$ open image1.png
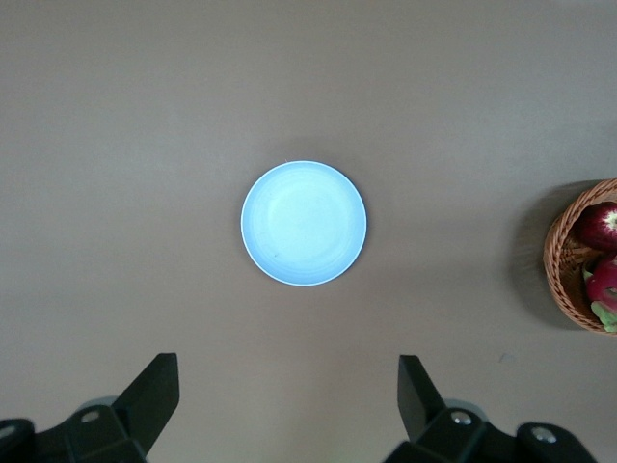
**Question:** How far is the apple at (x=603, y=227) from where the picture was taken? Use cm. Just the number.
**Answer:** 52.5

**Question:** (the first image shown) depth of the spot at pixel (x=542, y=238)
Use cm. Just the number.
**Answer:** 61.1

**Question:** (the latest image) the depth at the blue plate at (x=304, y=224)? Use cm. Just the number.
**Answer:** 60.9

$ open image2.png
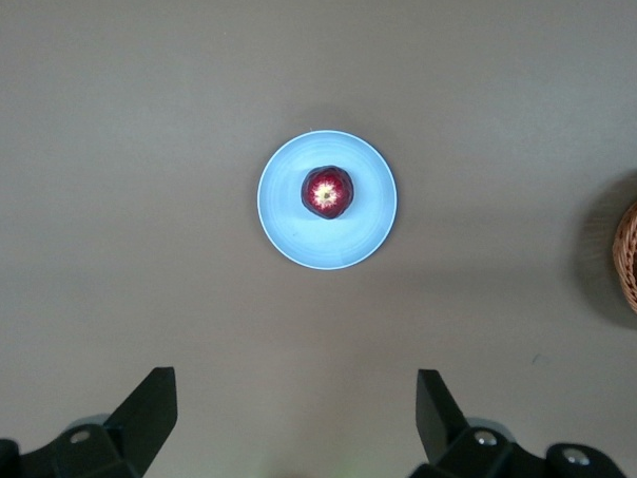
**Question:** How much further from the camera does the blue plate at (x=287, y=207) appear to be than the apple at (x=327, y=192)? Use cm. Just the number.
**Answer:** 8.6

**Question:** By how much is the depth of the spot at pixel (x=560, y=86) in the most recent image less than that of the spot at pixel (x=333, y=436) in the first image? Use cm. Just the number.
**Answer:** 9.1

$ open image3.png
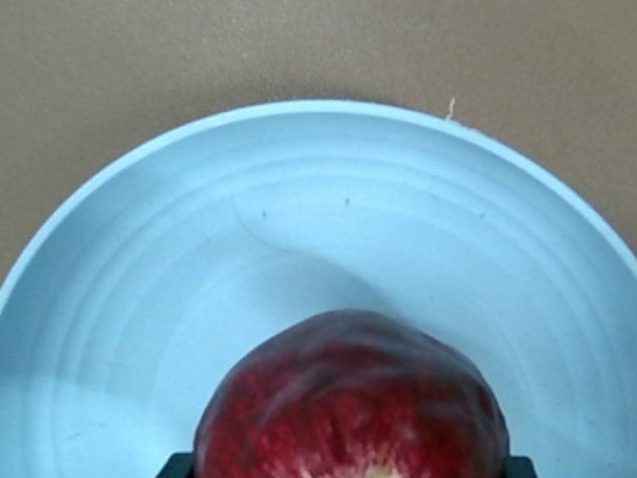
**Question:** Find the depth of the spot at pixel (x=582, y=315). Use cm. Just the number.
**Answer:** 17.8

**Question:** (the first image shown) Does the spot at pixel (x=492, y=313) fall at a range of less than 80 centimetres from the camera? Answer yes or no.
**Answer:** Yes.

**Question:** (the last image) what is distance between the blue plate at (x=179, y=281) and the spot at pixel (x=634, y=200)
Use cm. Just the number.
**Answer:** 13.1

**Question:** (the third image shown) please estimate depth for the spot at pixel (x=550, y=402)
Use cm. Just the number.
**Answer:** 18.6

